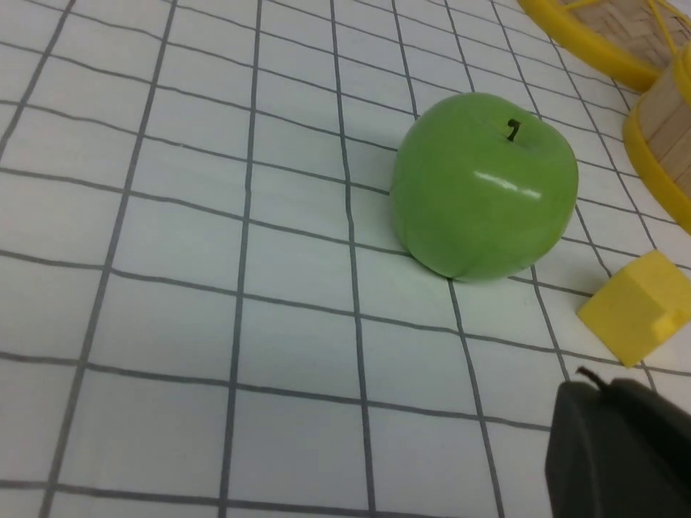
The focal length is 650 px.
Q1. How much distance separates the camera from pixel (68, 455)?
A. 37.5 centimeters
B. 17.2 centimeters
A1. B. 17.2 centimeters

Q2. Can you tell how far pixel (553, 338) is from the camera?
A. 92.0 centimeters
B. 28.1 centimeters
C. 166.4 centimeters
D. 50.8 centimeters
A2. B. 28.1 centimeters

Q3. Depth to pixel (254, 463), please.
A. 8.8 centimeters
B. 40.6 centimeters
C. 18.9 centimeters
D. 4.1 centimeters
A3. C. 18.9 centimeters

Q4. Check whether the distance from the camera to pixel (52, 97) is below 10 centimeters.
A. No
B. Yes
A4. A. No

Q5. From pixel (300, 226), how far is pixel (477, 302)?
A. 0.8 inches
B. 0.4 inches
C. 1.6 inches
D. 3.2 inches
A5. D. 3.2 inches

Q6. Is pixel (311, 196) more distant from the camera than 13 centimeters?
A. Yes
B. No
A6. A. Yes

